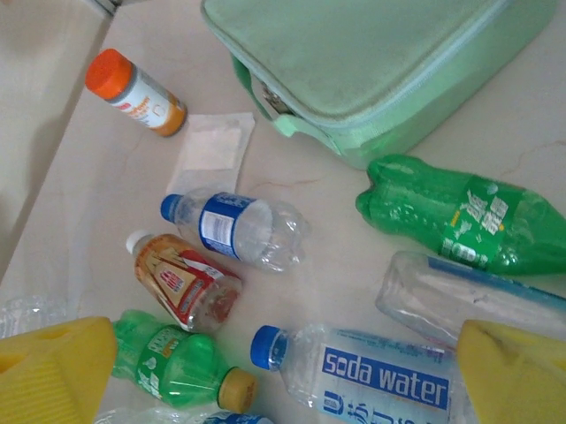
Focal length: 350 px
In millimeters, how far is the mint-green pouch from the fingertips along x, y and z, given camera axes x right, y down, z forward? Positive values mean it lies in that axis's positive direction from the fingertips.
(55, -128, 144)
